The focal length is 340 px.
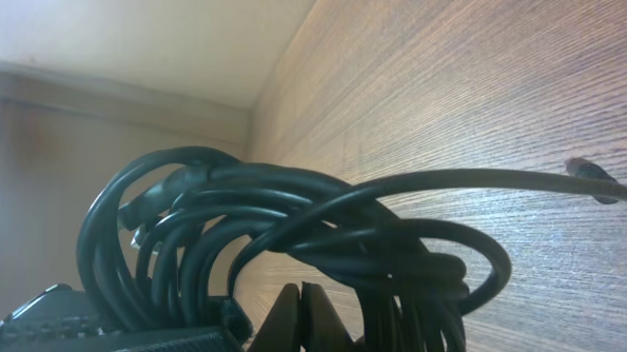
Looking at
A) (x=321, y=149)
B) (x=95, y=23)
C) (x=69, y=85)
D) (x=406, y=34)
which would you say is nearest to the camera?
(x=406, y=34)

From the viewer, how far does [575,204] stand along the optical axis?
0.168 meters

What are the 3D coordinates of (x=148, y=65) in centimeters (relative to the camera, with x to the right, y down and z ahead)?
(-39.8, -26.5, 80.6)

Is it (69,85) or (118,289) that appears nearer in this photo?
(118,289)

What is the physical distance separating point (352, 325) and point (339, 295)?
0.036 m

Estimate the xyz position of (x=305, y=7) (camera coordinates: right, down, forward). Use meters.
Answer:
(-0.015, -0.304, 0.615)

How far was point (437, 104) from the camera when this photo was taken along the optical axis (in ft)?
0.882

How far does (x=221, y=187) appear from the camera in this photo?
8.0 centimetres

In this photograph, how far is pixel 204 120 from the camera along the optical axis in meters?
0.957

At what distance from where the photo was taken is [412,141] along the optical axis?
0.292m

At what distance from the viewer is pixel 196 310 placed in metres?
0.096

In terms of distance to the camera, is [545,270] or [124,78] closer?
[545,270]

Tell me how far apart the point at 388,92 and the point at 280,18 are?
39.9cm

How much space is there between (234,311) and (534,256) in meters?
0.162

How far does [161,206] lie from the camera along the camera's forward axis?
8.6 centimetres

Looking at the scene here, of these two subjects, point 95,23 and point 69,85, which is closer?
point 95,23

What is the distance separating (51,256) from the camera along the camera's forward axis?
0.784 meters

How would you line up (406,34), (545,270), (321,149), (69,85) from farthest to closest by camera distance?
(69,85)
(321,149)
(406,34)
(545,270)

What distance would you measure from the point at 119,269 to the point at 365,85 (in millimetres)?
338

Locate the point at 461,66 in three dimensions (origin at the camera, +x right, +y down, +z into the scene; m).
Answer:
(0.108, -0.080, 0.252)

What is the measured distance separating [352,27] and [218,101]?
613mm

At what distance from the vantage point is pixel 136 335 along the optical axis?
9.1cm

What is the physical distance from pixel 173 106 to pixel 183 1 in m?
0.380
